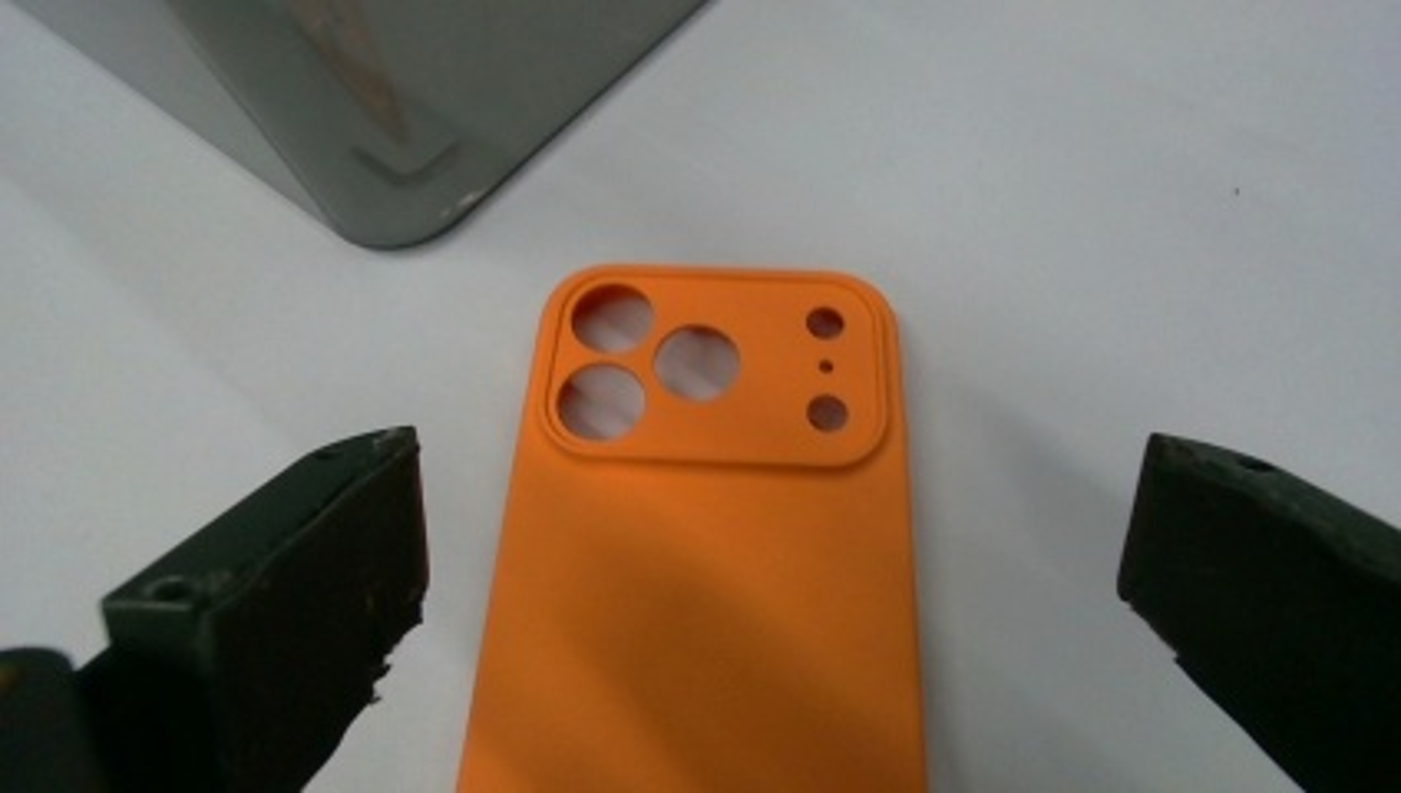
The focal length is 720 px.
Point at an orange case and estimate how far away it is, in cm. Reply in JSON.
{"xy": [728, 546], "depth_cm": 12.8}
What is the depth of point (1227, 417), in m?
0.148
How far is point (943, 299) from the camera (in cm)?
16.3
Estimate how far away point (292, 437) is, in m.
0.153
